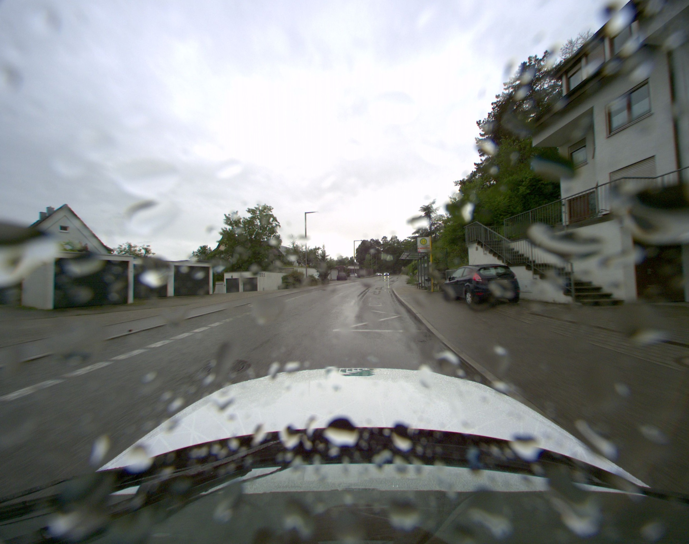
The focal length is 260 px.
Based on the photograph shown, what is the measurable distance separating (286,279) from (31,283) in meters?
17.1

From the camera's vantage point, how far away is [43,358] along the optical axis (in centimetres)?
449

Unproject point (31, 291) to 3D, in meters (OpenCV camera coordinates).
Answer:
(-16.35, 1.08, 13.27)

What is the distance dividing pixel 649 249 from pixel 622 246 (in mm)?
1531

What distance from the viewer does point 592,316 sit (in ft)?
20.4

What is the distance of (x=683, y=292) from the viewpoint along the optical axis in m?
8.03

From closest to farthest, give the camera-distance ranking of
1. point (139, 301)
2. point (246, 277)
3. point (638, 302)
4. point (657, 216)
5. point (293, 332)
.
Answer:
point (293, 332) < point (657, 216) < point (638, 302) < point (139, 301) < point (246, 277)

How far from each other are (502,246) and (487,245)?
104 centimetres

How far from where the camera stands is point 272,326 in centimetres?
723

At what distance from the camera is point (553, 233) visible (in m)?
9.66

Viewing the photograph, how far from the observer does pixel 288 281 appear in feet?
86.9

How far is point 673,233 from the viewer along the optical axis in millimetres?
8120

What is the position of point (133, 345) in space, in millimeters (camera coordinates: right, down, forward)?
(-4412, 1526, 5278)

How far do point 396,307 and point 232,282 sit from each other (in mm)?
26992

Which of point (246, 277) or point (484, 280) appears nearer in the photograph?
point (484, 280)

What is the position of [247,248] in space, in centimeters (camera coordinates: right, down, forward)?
(-1539, -327, 3894)

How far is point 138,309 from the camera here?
36.2ft

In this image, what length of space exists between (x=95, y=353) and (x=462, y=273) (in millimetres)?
10550

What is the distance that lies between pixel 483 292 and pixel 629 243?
4.47 m

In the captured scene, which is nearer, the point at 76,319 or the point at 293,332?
the point at 293,332

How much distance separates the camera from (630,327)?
514 centimetres

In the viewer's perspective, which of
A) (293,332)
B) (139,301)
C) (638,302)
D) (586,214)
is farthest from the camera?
(139,301)

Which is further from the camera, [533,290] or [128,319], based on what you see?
[533,290]
